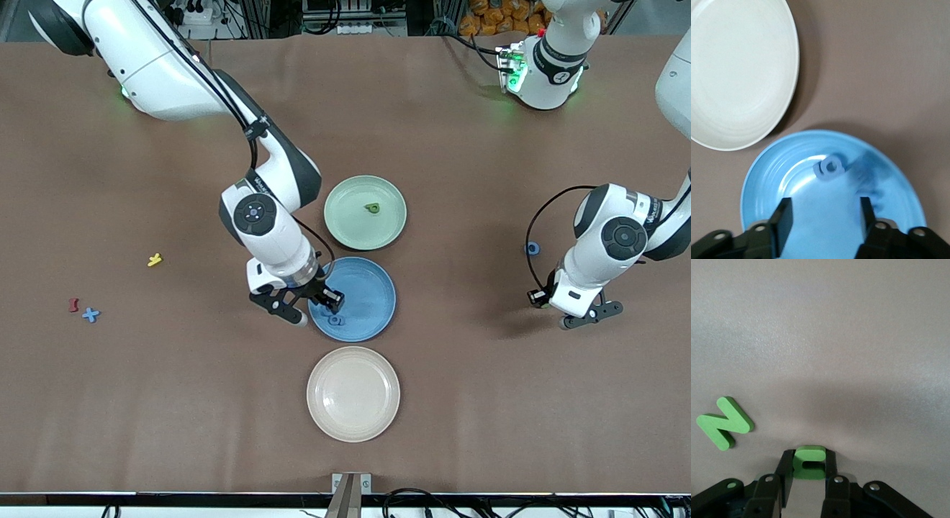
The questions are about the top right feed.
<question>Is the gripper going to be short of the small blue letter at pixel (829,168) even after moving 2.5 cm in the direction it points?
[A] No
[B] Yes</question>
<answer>[B] Yes</answer>
